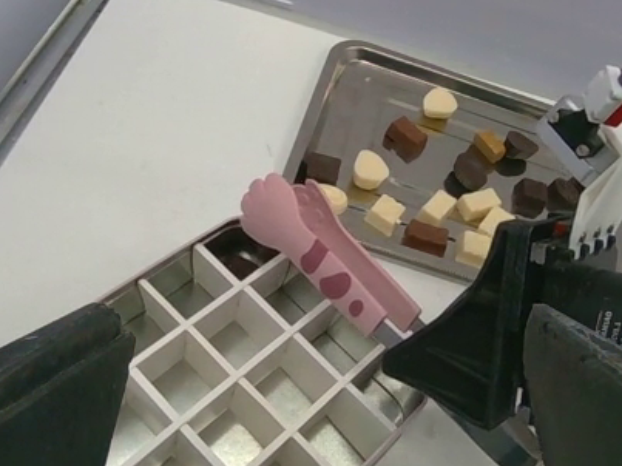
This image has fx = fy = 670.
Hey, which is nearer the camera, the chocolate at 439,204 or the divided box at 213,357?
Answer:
the divided box
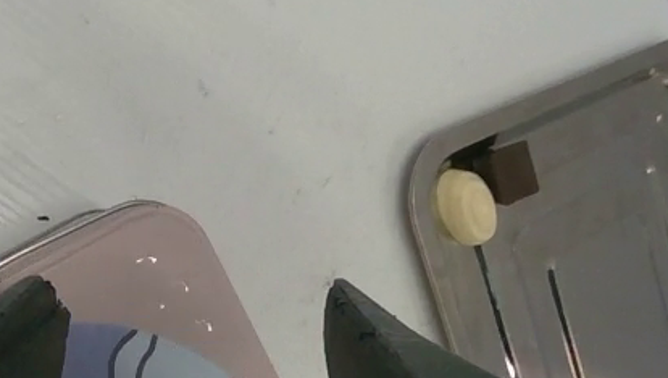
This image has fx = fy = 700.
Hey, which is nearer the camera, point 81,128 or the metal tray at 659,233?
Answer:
point 81,128
